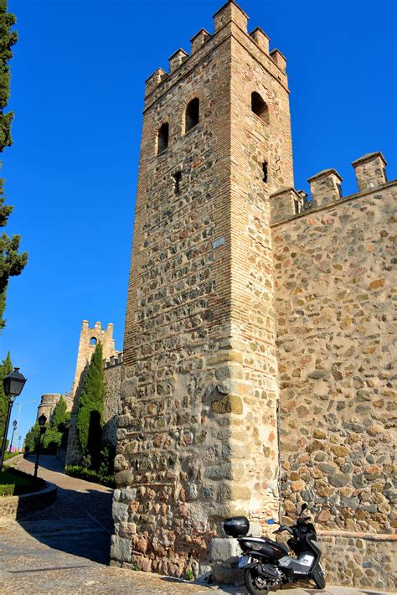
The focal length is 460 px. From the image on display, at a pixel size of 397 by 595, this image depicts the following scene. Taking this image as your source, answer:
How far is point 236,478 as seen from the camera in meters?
6.20

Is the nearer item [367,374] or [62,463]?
[367,374]

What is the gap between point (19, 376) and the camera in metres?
9.26

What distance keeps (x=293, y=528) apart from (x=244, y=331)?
2.81 m

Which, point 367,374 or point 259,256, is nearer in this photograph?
point 367,374

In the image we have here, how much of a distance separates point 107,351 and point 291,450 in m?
31.1

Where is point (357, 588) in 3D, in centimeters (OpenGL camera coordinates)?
(203, -372, -586)

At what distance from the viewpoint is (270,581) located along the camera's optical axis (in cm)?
512

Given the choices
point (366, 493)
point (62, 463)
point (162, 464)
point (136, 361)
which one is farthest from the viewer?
point (62, 463)

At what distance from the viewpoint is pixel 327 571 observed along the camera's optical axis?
246 inches

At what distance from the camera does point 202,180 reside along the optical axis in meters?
8.58

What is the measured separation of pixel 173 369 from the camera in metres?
7.79

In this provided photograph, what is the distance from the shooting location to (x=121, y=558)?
24.8 ft

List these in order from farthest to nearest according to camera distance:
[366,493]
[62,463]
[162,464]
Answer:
[62,463] → [162,464] → [366,493]

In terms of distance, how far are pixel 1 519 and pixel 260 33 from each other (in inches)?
521

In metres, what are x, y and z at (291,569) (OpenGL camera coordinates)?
(1.08, -3.16, -5.33)

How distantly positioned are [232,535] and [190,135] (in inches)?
286

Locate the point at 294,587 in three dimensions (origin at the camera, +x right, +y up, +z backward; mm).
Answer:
(1146, -3469, -5477)

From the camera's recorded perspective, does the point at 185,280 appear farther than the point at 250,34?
No

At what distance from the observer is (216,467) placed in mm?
6414

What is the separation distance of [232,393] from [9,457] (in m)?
28.7

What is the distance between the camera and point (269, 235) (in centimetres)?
858

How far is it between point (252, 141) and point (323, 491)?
6.34m
